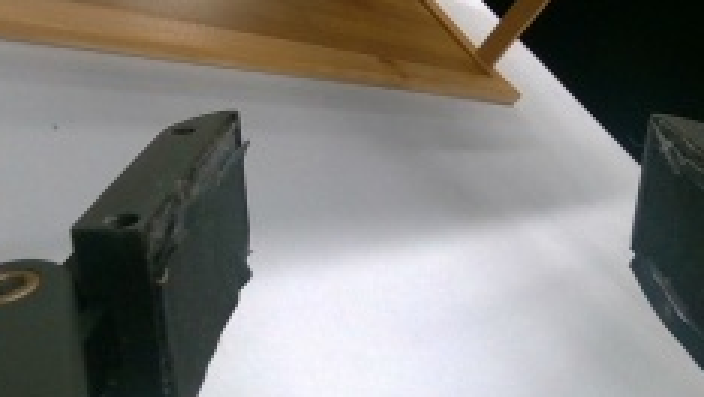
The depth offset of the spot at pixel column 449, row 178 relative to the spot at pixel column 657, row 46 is -93 centimeters.
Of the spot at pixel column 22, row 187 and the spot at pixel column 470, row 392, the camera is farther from the spot at pixel column 470, row 392.
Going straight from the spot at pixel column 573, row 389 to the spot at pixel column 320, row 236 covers 14 centimeters.
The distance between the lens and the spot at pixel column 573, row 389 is 30 centimeters.
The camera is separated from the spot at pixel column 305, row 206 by 29 centimeters.
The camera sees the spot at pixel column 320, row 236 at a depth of 28 centimeters.
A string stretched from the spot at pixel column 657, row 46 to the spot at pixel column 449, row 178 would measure 114 centimeters.
